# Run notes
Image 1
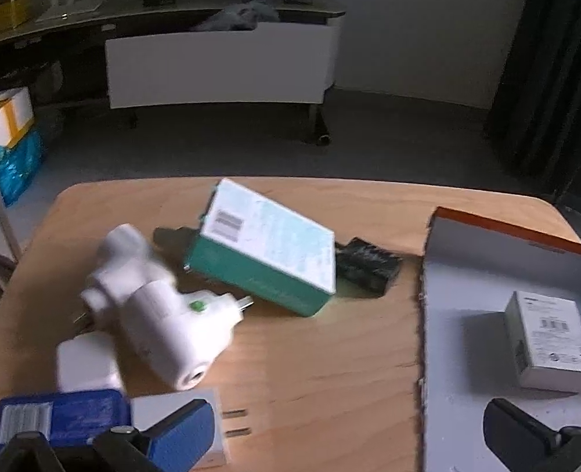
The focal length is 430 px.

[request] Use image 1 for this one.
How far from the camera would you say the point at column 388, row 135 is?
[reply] 1.400 meters
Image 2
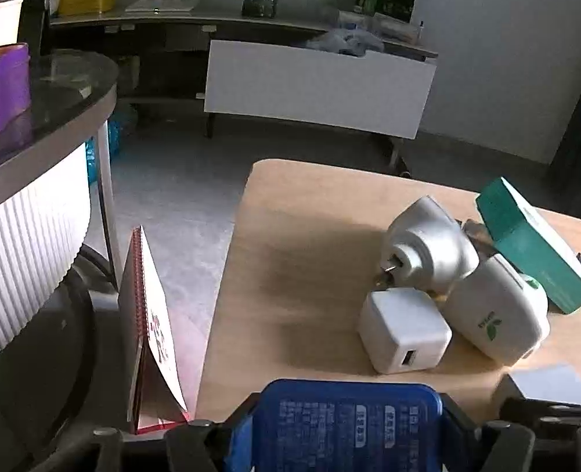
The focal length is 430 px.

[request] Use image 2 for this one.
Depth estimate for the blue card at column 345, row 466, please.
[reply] 0.105 meters
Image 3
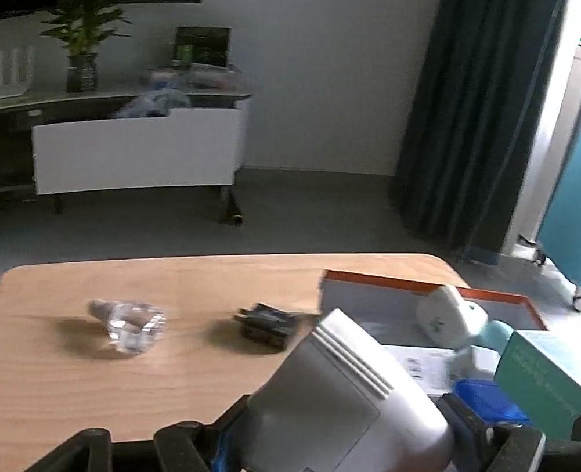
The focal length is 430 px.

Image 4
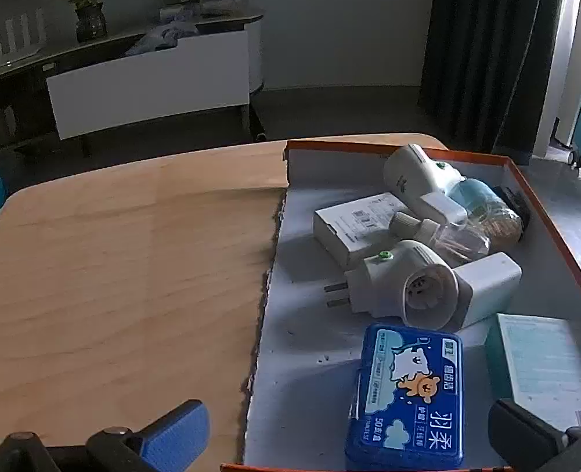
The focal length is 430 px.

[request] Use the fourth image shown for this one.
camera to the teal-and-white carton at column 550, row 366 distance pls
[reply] 0.206 meters
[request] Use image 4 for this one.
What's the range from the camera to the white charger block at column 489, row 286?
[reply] 0.255 meters
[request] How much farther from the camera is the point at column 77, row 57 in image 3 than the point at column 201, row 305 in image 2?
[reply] 0.354 meters
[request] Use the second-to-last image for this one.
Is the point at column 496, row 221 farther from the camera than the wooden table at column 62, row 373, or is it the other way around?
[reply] The point at column 496, row 221
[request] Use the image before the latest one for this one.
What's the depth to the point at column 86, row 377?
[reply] 0.315 meters
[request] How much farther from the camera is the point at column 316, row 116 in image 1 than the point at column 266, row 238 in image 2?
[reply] 1.065 meters
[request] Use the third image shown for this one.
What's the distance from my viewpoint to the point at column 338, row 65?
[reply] 1.524 meters
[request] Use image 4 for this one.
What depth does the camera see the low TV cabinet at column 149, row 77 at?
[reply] 1.096 meters
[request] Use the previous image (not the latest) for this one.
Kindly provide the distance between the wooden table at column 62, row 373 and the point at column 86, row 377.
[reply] 0.023 meters
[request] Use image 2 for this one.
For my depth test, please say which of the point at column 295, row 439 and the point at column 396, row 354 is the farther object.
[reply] The point at column 396, row 354
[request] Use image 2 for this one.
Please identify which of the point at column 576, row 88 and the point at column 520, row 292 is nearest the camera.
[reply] The point at column 520, row 292
